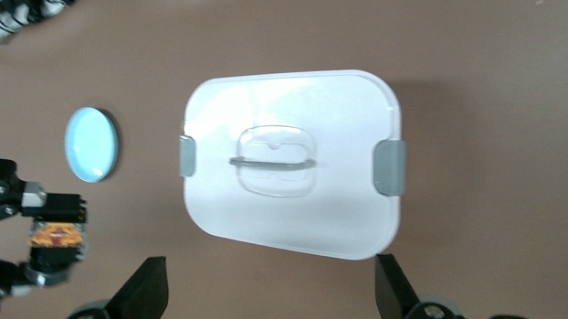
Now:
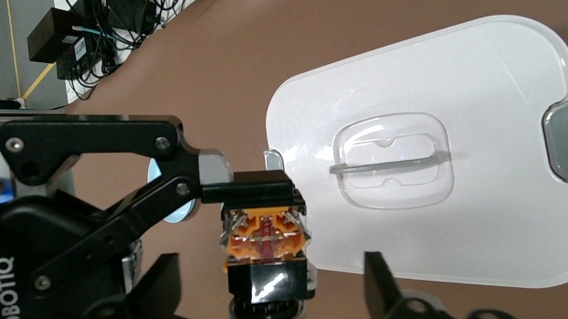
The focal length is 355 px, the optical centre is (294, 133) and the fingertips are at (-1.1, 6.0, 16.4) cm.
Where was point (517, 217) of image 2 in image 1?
[348, 212]
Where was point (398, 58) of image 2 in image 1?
[293, 84]
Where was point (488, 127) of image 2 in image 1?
[341, 148]
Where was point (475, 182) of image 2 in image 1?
[327, 185]
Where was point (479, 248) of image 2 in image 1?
[323, 230]
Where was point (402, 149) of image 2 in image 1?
[285, 153]
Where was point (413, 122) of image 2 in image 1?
[295, 135]
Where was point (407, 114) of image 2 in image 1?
[292, 128]
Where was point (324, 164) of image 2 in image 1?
[228, 155]
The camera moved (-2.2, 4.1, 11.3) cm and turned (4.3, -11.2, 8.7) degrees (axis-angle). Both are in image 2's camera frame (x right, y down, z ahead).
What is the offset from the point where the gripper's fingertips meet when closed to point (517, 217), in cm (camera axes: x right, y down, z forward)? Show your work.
Match in image 1: (348, 212)
Lens distortion: small
Without the rotation = (348, 212) rotated by (-4.3, 11.2, -8.7) degrees = (438, 230)
Shift in x = 438 - 517 = -79 px
Pixels from centre = 438 - 294 = 144 px
Depth = (focal length · move right - pixels from centre · move ahead) / shift = (355 · (-2.2) - 144 · 11.3) / (-79) = (-781 - 1627.2) / (-79) = -2408.2 / (-79) = 30.5 cm
Right of the camera ≈ 19.4 cm
Down from the camera ≈ 7.4 cm
From the fingertips = (right, down, depth) - fingertips = (19.4, 7.4, 30.5) - (-1.1, 6.0, 16.4) = (20.5, 1.4, 14.1) cm
Between the fingers? no
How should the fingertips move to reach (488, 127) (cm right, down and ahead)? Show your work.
Match in image 1: (341, 148)
Lens distortion: small
Without the rotation = (341, 148) rotated by (-4.3, 11.2, -8.7) degrees = (419, 163)
Shift in x = 419 - 488 = -69 px
Pixels from centre = 419 - 294 = 125 px
Depth = (focal length · move right - pixels from centre · move ahead) / shift = (355 · (-2.2) - 125 · 11.3) / (-69) = (-781 - 1412.5) / (-69) = -2193.5 / (-69) = 31.8 cm
Right of the camera ≈ 17.6 cm
Down from the camera ≈ -0.5 cm
From the fingertips = (right, down, depth) - fingertips = (17.6, -0.5, 31.8) - (-1.1, 6.0, 16.4) = (18.7, -6.5, 15.4) cm
Between the fingers? no
